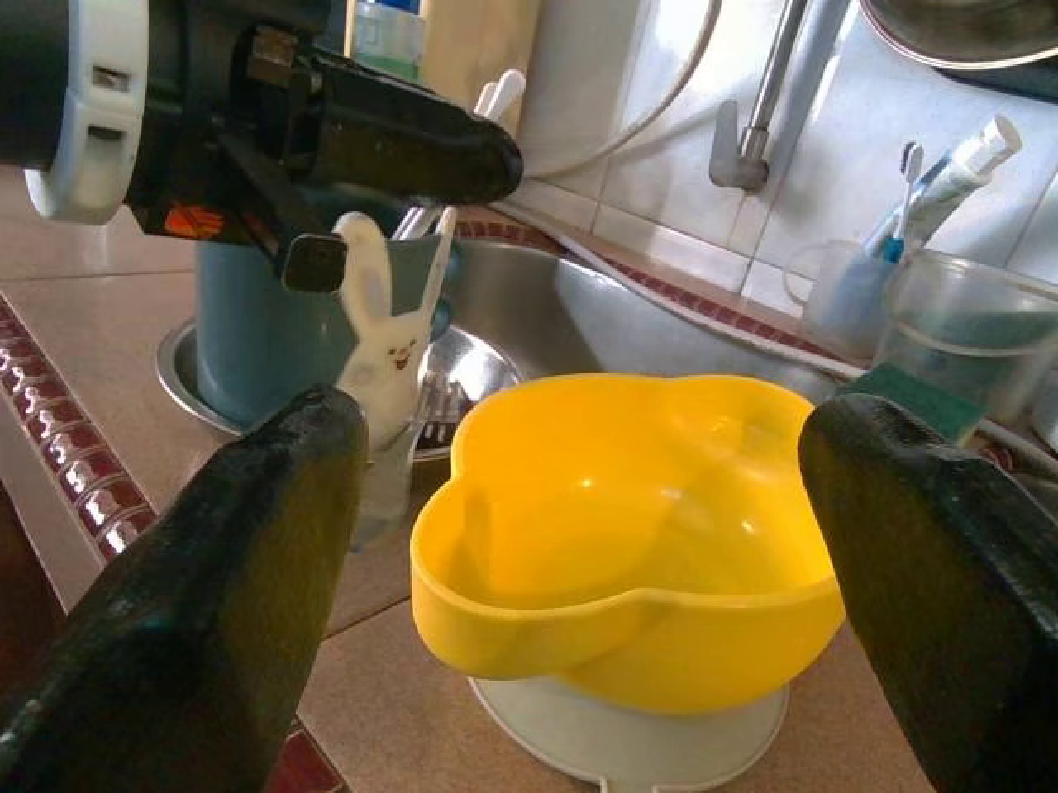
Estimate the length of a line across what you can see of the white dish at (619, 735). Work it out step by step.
Physical size ≈ 7.3 cm
Edges: (504, 732), (770, 741)
Apparent size = √((770 - 504)² + (741 - 732)²) = 266 px
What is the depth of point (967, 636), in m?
0.07
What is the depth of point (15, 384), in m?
0.27
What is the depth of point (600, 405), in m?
0.22
